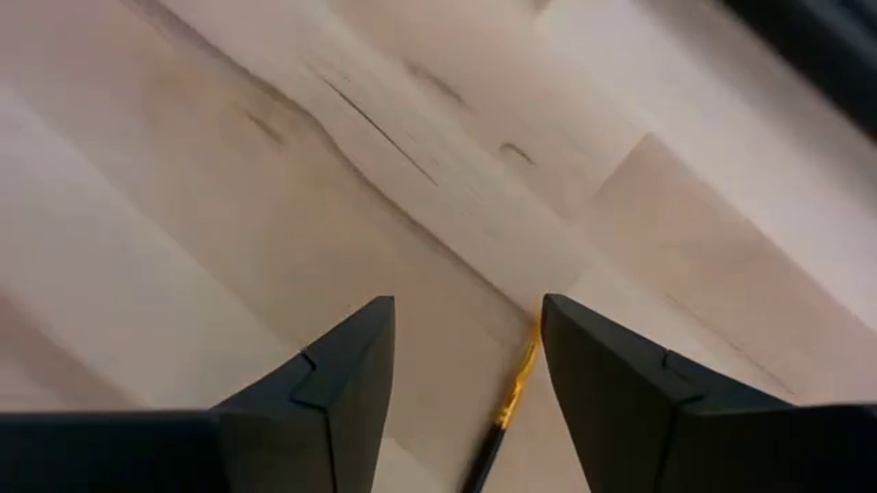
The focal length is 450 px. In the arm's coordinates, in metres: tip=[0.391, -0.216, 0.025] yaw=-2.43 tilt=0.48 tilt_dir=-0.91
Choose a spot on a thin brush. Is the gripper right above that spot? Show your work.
Thin brush: at (509, 406)
Spot straight below the gripper: (466, 313)
Offset right in the picture ≈ 0.012 m
Offset up in the picture ≈ -0.029 m
Picture right, in the arm's axes = (cos(yaw), sin(yaw)) = (cos(-2.43), sin(-2.43)) = (-0.757, -0.653)
Picture up, in the arm's axes = (-sin(yaw), cos(yaw)) = (0.653, -0.757)
Move = offset right · picture right + offset up · picture up = 0.012 · (-0.757, -0.653) + (-0.029) · (0.653, -0.757) = (-0.028, 0.014) m
Goal = tip + move = (0.391, -0.216) + (-0.028, 0.014) = (0.363, -0.202) m
Length of the move = √((-0.028)² + 0.014²) = 0.031 m
Lined up (within 0.02 m)? 0.031 ≥ 0.02, so no
